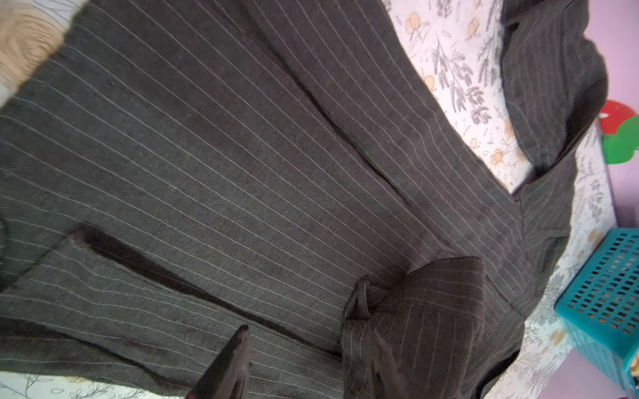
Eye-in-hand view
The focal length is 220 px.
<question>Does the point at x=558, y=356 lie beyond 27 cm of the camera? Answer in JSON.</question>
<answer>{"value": true}</answer>
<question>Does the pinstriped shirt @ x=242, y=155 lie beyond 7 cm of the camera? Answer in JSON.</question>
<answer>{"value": true}</answer>
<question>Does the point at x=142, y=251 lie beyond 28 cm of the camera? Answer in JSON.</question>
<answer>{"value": false}</answer>
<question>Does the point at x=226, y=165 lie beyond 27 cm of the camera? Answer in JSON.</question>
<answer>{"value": false}</answer>
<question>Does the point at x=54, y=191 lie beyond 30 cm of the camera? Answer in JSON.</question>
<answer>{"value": false}</answer>
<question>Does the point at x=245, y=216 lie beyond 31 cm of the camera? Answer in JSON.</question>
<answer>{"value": false}</answer>
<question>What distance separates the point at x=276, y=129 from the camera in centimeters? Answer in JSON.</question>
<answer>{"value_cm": 16}</answer>
